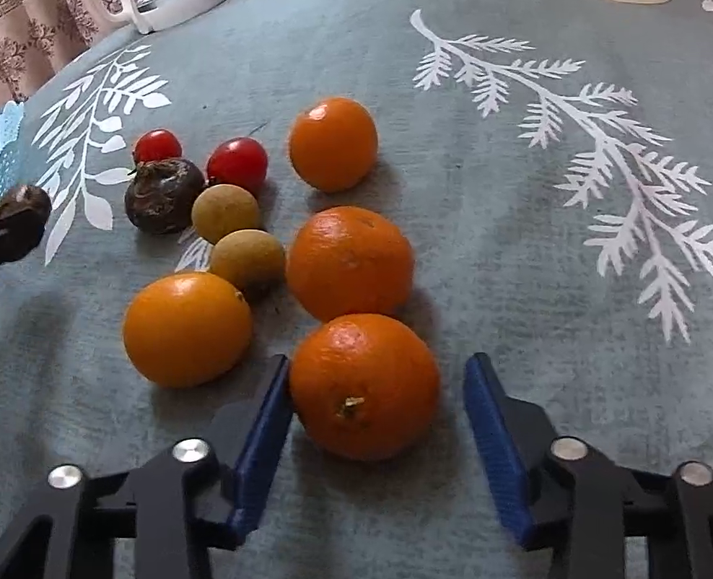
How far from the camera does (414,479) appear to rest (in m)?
0.113

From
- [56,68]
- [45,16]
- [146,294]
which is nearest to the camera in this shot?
[146,294]

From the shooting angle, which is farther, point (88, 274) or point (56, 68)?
point (56, 68)

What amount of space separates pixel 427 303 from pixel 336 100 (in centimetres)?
9.4

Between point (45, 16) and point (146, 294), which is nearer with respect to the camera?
point (146, 294)

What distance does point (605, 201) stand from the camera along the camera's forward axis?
0.150 m

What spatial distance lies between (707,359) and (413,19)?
0.902 ft

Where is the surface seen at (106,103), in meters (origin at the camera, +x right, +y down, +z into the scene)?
(-0.224, -0.158, 0.323)

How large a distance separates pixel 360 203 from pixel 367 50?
0.139 metres

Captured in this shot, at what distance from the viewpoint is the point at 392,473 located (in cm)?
11.5

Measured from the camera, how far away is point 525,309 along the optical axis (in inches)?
5.30

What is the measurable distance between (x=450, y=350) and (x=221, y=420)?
72 mm

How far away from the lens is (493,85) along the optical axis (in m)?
0.205

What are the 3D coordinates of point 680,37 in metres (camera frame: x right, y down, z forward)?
(0.222, -0.169, 0.207)

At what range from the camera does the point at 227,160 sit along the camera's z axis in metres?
0.184

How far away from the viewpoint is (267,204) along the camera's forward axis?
191mm

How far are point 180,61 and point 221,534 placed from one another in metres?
0.376

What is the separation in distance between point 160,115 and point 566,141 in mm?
259

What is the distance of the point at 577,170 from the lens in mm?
163

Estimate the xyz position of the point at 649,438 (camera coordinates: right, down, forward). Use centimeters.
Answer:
(8.2, 4.5, 10.1)

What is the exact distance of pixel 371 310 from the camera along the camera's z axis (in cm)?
12.9

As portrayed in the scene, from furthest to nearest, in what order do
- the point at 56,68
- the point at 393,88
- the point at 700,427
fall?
the point at 56,68, the point at 393,88, the point at 700,427

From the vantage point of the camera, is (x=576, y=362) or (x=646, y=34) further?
(x=646, y=34)
